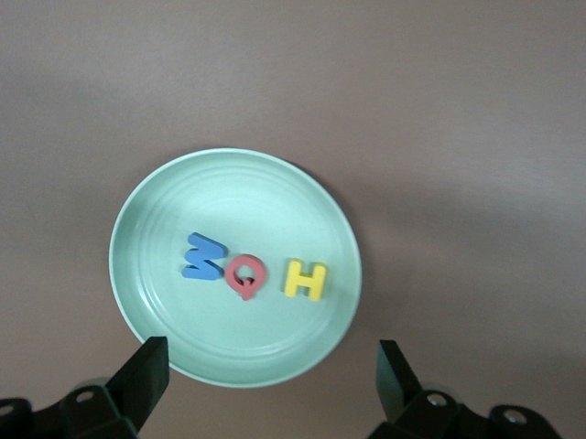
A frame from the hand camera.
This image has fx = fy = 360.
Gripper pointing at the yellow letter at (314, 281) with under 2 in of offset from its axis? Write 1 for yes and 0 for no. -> 1
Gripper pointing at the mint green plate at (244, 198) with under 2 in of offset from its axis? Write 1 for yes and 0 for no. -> 0
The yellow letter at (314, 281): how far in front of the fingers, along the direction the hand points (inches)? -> 5.1 in.
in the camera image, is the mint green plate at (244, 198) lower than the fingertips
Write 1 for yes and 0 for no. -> 0.
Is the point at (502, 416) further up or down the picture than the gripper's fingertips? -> Down.
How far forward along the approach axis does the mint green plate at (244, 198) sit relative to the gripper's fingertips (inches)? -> 5.1 in.
